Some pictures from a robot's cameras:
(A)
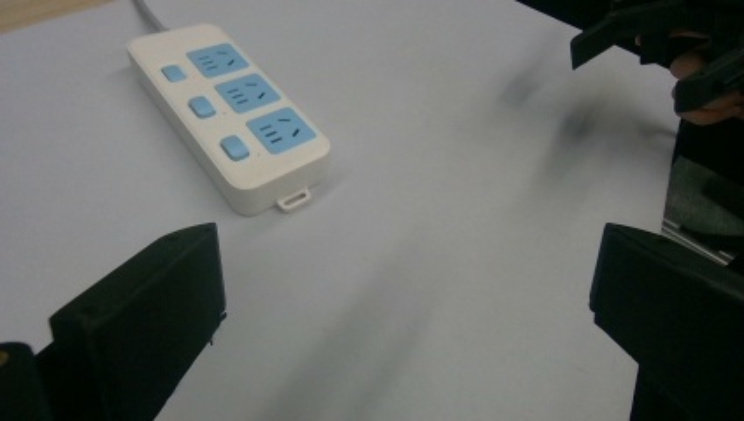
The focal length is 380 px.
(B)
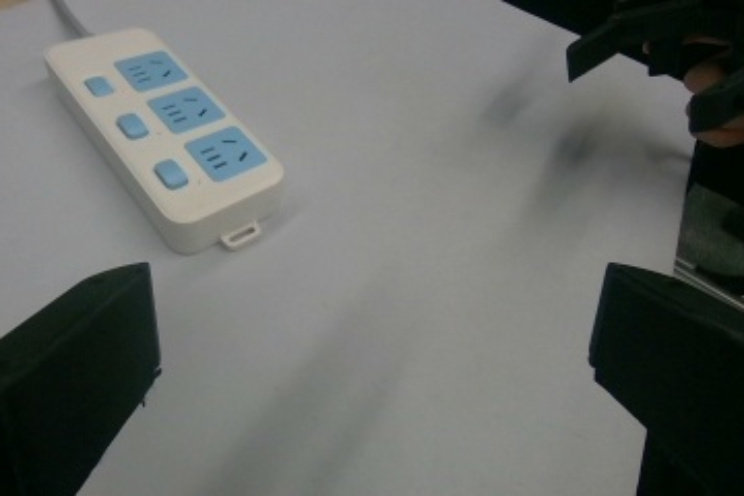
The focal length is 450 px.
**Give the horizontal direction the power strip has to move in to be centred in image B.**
right

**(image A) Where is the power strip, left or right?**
left

